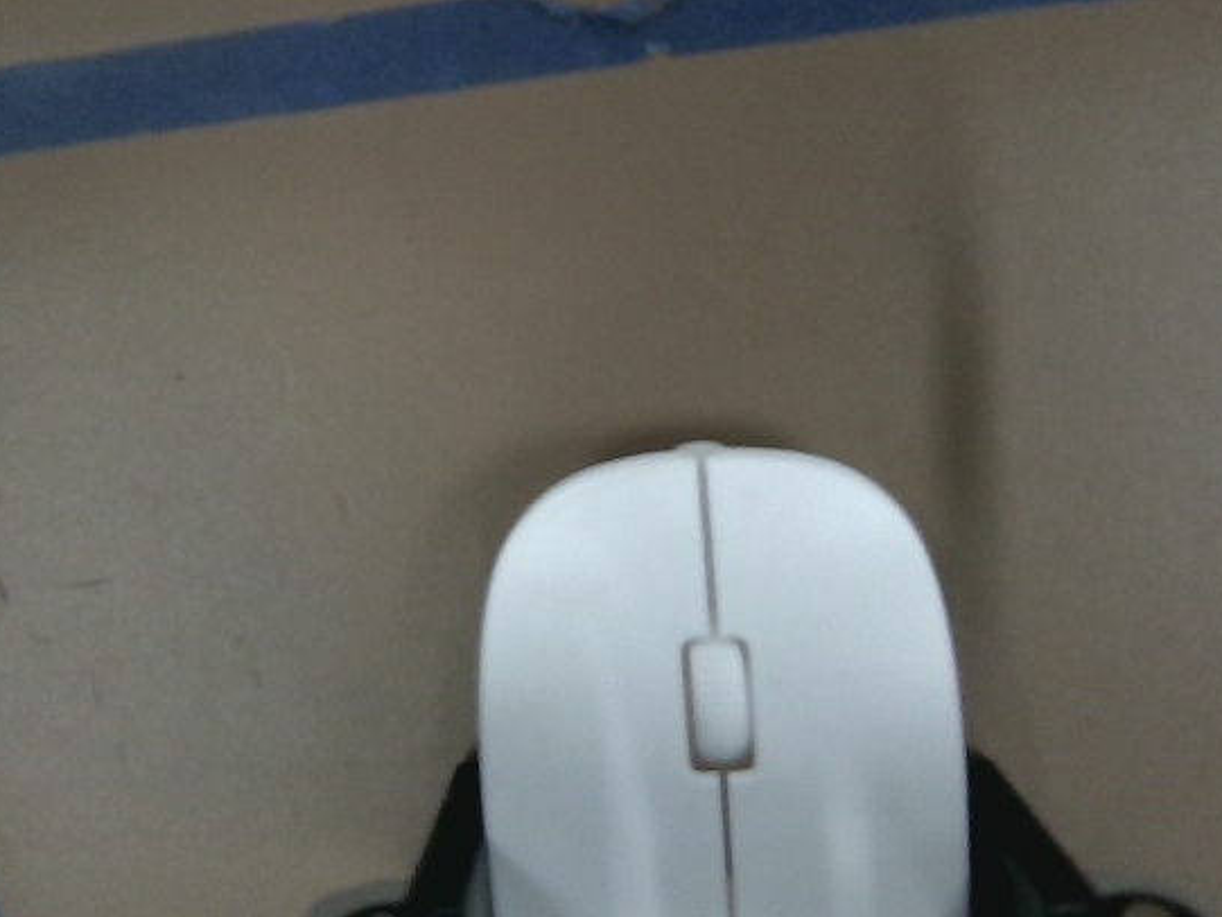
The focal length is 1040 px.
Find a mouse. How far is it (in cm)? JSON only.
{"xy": [719, 723], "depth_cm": 12.4}
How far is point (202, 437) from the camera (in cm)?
13.5
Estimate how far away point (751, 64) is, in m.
0.122
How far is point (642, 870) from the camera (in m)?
0.125
